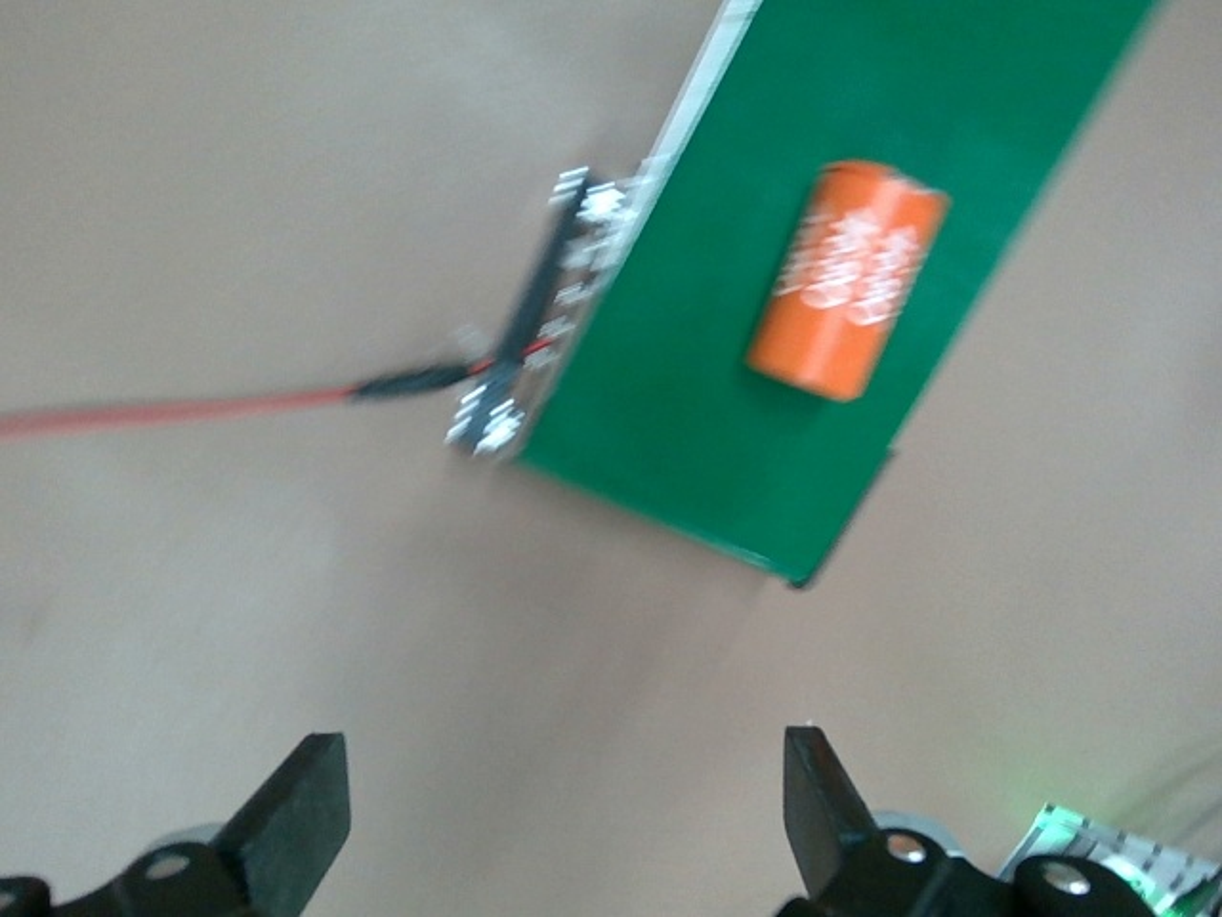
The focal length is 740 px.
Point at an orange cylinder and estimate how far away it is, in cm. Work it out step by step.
Pixel: (867, 230)
Edges: (796, 384), (893, 172)
Size in pixels = √((893 - 796)² + (384 - 172)²) = 233 px
Actual size ≈ 8.4 cm
Distance = focal length × actual size / size in pixels = 740 × 8.4 / 233 = 26.7 cm
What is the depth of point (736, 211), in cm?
28.9
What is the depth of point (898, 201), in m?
0.269
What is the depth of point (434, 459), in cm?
37.0
